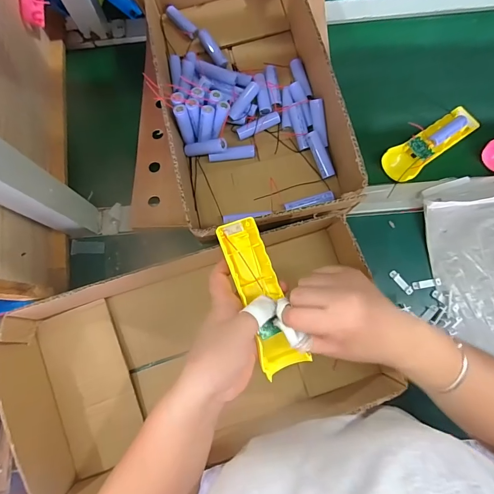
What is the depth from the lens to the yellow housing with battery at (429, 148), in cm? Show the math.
Opposite edges: (386, 176), (468, 112)
Physical size parallel to the image plane ≈ 15.4 cm
Size in the image = √((468 − 386)² + (176 − 112)²) = 104 px
Focal length ≈ 350 px
Depth = focal length × physical size ÷ size in the image = 350 × 15.4 ÷ 104 = 51.8 cm
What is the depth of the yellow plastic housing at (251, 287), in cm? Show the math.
Opposite edges: (227, 223), (288, 367)
Physical size parallel to the image plane ≈ 15.8 cm
Size in the image = √((288 − 227)² + (367 − 223)²) = 156 px
Depth = focal length × physical size ÷ size in the image = 350 × 15.8 ÷ 156 = 35.4 cm
